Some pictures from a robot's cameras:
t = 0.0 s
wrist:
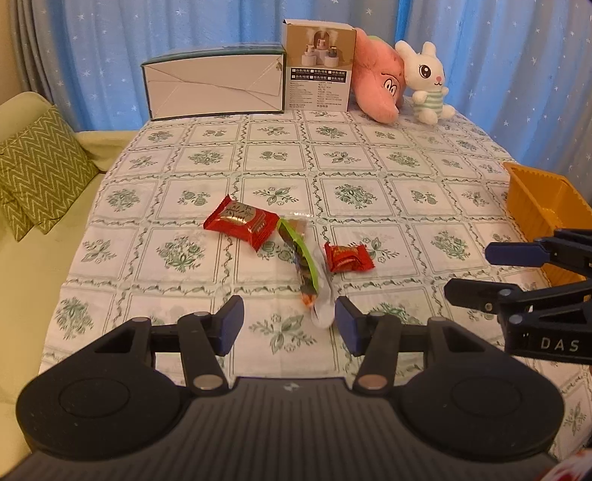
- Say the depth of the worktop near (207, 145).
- Close to 40.8cm.
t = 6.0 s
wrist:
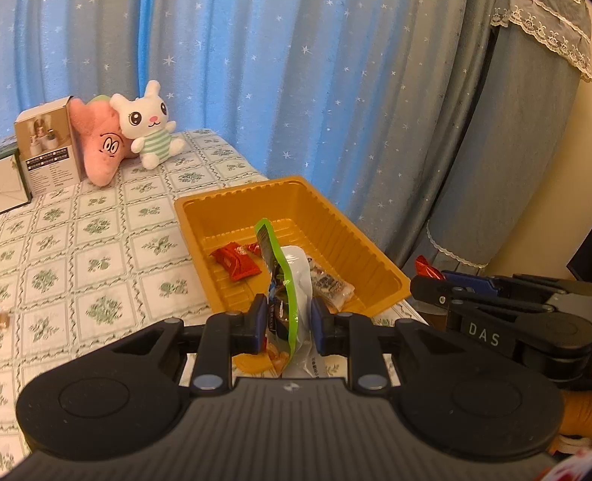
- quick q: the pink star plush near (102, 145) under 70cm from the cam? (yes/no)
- Yes.
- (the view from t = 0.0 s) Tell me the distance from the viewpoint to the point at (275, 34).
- It's roughly 66.4cm from the lens.
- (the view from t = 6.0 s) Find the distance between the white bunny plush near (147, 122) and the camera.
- Roughly 48.3cm.
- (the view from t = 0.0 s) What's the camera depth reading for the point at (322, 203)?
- Looks like 33.3cm.
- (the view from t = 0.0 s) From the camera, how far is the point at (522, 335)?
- I'd say 9.6cm.
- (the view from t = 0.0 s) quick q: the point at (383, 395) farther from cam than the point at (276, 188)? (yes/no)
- No.
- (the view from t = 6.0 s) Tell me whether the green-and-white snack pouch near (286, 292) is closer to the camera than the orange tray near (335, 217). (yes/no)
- Yes.
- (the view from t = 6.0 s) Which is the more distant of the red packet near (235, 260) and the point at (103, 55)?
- The point at (103, 55) is the more distant one.
